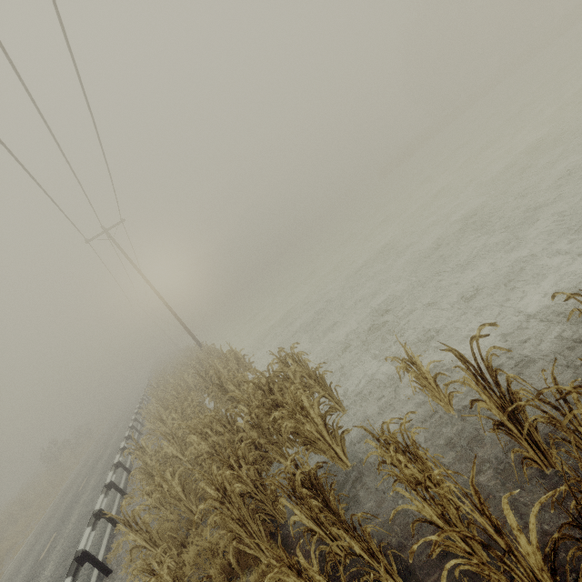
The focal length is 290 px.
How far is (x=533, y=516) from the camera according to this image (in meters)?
1.96

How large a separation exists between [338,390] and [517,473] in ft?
14.5

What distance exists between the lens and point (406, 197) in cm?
2475

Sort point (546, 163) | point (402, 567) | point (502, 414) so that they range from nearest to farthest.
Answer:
point (502, 414) → point (402, 567) → point (546, 163)

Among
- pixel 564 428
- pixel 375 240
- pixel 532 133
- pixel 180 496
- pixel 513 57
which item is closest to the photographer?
pixel 564 428

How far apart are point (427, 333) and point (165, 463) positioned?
851 centimetres

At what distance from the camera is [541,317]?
506 cm

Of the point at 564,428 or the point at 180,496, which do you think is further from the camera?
the point at 180,496

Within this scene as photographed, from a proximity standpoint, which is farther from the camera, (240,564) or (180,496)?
(180,496)

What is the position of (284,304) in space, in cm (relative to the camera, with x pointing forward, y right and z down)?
(2341, -55, 106)

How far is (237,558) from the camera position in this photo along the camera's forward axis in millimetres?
4730

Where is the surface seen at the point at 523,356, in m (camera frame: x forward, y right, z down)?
(4.68, 3.74, 1.05)

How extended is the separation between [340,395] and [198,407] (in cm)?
648

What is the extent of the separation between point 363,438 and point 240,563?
286 centimetres

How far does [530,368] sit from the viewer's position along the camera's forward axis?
4.42 meters

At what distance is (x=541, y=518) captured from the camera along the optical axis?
2.98m

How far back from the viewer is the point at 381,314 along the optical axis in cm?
948

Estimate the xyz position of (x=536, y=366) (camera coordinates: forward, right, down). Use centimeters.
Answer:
(439, 371, 113)

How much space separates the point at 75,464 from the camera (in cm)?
2834

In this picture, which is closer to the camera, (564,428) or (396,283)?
(564,428)
